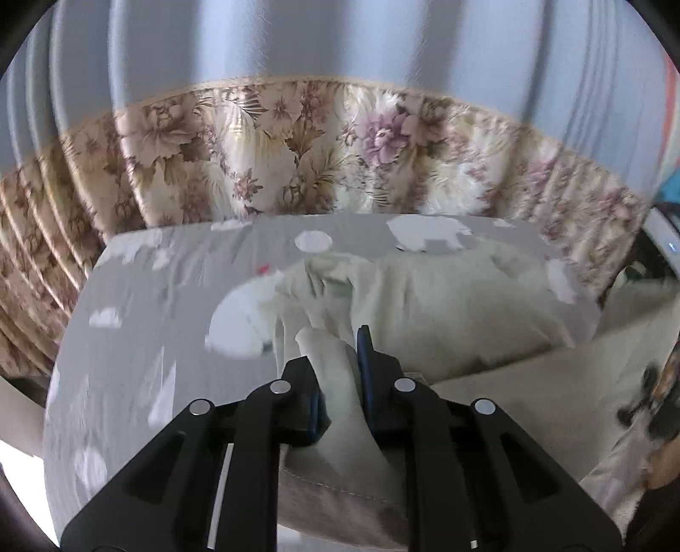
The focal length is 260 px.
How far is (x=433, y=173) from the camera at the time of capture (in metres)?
0.571

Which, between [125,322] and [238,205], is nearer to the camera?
[125,322]

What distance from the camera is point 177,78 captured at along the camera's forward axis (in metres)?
0.295

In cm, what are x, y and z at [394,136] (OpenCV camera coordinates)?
(10.1, -24.8, 43.0)

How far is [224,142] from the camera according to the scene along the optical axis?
1.214 ft

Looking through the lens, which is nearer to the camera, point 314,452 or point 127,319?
point 314,452

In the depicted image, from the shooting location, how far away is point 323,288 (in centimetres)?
31.1

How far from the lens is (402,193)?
22.30 inches

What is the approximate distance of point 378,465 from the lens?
62 millimetres

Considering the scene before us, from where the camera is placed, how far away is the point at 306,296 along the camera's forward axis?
11.81 inches

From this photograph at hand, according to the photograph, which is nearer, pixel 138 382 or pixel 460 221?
pixel 138 382

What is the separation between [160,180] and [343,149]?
1.230ft

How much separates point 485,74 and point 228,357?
65.8 cm

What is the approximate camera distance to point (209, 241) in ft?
1.343

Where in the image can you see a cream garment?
[446,306]

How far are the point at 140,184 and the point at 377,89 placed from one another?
18.14 inches

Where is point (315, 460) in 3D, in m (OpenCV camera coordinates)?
(-0.007, 0.057, 0.064)

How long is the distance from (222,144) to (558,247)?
106.3 cm
